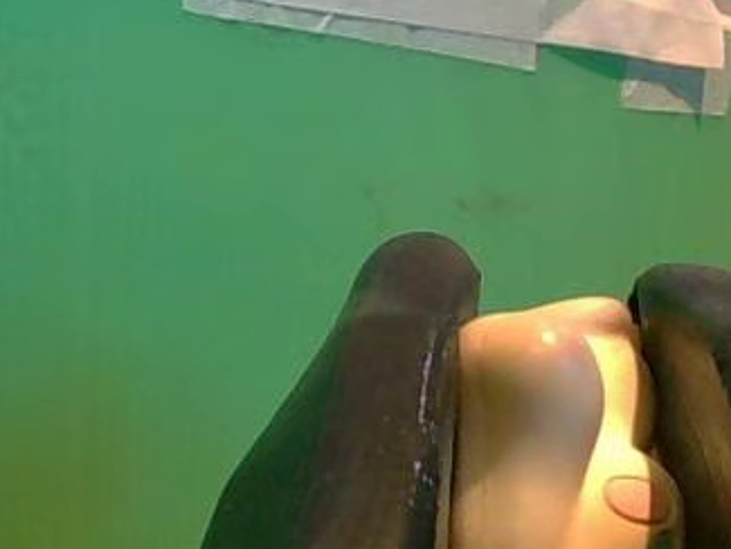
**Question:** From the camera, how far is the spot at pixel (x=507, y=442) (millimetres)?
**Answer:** 75

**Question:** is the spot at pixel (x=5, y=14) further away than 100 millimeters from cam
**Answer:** yes

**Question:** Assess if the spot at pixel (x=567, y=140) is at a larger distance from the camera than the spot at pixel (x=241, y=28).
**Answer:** yes

